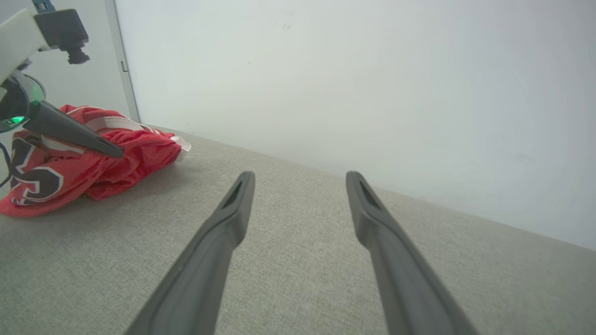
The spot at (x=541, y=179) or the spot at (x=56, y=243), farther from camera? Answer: Depth comparison of the spot at (x=541, y=179) and the spot at (x=56, y=243): the farther is the spot at (x=541, y=179).
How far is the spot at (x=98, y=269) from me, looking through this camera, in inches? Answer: From the lens, the spot at (x=98, y=269) is about 7.9 inches away.
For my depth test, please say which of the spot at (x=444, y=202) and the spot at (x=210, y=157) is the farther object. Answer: In terms of distance to the camera, between the spot at (x=444, y=202) and the spot at (x=210, y=157) the larger belongs to the spot at (x=444, y=202).
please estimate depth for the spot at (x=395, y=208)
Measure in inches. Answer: The spot at (x=395, y=208) lies at roughly 13.4 inches from the camera.
